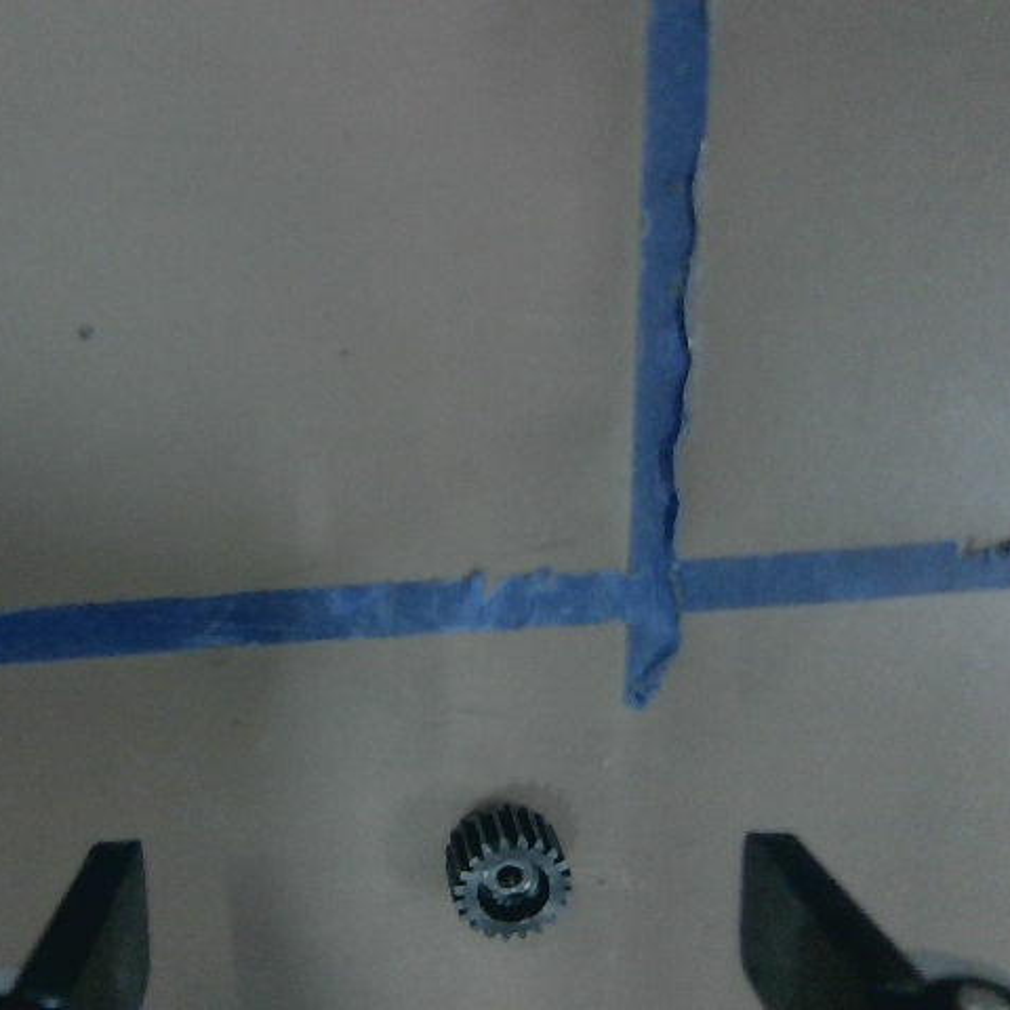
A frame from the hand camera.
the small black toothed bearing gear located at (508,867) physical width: 2.1 centimeters
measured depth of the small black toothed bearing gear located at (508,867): 17.9 centimeters
